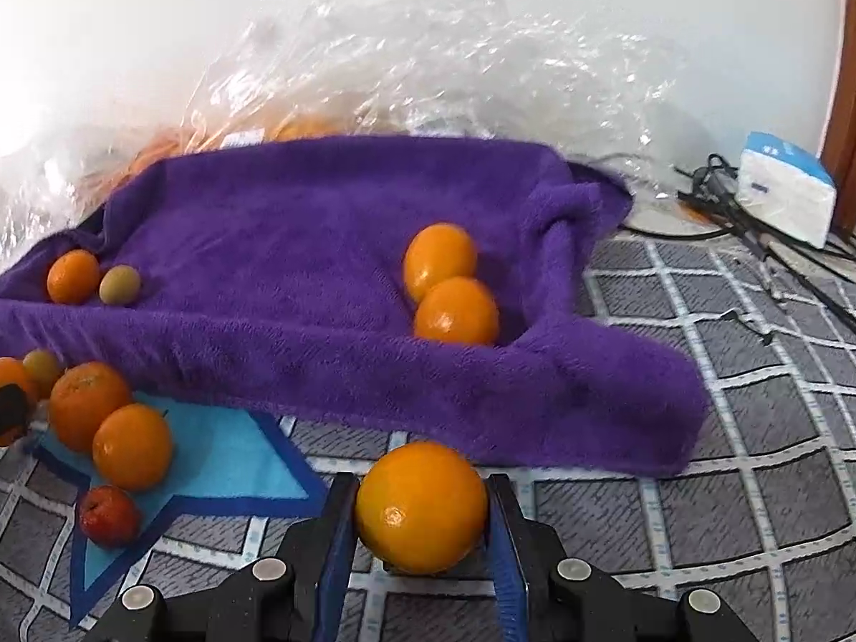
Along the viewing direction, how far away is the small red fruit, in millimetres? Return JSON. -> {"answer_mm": 117}
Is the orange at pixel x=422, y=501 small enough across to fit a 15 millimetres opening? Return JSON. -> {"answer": false}
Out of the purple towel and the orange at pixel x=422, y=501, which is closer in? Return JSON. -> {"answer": "orange"}
